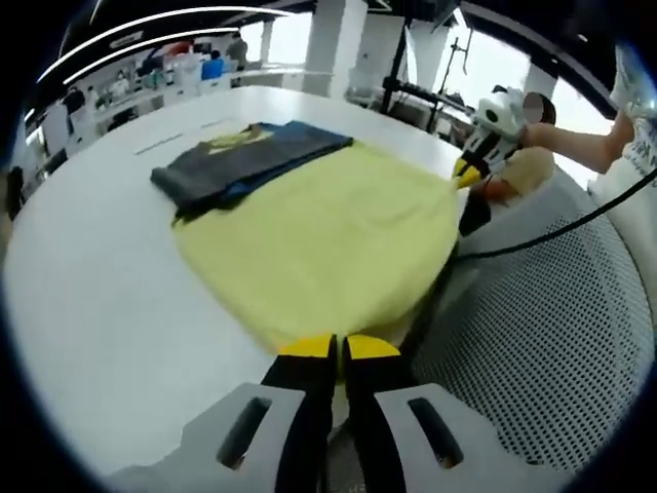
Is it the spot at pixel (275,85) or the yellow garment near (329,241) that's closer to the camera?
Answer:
yellow garment near (329,241)
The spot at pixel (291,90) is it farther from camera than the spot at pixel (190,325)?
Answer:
Yes.
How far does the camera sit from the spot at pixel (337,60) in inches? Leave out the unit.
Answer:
119.8
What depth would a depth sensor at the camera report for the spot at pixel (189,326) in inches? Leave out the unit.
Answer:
4.9
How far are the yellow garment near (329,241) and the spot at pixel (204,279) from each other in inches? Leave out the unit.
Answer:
4.5
